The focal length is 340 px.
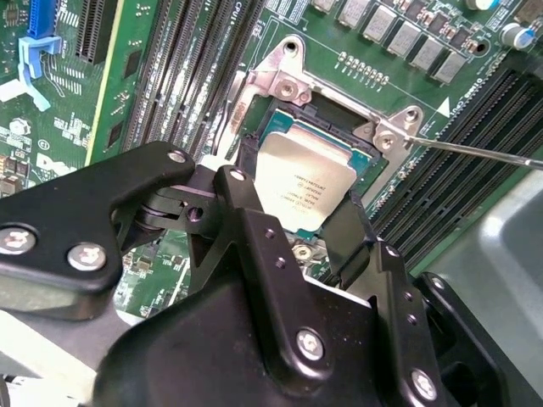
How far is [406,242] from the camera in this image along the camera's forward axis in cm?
17.1

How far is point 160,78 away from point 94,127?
35mm

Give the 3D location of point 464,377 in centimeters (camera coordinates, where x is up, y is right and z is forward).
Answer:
(-5.0, 5.5, 9.4)

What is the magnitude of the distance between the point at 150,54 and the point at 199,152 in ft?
0.141

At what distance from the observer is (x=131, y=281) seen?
0.202 meters

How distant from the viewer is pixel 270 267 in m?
0.075

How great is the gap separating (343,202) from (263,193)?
36 millimetres

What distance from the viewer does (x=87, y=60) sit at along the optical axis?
121mm

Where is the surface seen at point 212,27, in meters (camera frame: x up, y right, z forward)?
(0.063, -0.021, 0.122)

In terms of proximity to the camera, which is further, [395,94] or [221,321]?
[395,94]

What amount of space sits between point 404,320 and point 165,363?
0.198ft

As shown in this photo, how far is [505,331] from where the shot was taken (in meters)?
0.133

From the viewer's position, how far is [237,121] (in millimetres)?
141

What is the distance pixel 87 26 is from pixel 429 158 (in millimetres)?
143

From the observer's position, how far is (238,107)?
13.7 centimetres

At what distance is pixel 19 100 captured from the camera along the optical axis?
0.142 meters

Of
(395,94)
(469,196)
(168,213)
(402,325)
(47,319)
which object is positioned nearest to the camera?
(47,319)

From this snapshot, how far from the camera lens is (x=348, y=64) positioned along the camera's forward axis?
0.127 m

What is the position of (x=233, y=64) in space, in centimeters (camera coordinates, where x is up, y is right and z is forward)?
(5.2, -1.4, 12.9)

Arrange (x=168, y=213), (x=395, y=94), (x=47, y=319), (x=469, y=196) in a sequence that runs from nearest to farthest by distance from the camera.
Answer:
(x=47, y=319), (x=168, y=213), (x=395, y=94), (x=469, y=196)

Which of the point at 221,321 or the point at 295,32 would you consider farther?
the point at 295,32

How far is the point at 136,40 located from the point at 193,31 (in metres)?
0.022

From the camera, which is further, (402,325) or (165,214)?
(165,214)
